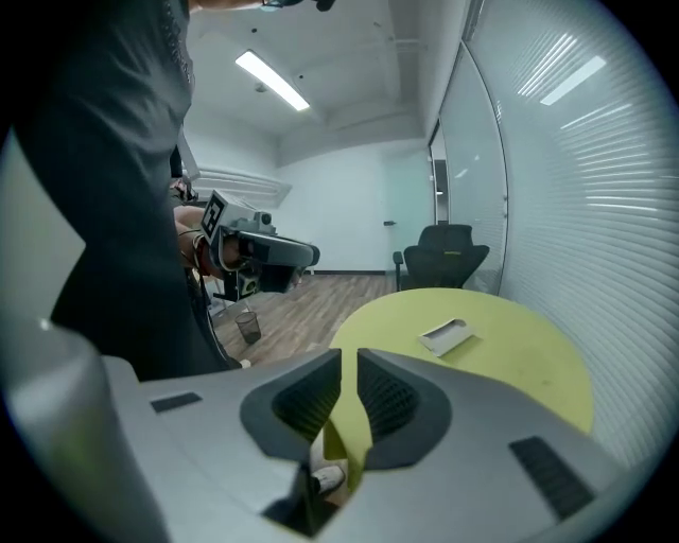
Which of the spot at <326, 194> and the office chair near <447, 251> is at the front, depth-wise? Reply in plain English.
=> From the camera's viewpoint, the closer of the spot at <326, 194> and the office chair near <447, 251> is the office chair near <447, 251>.
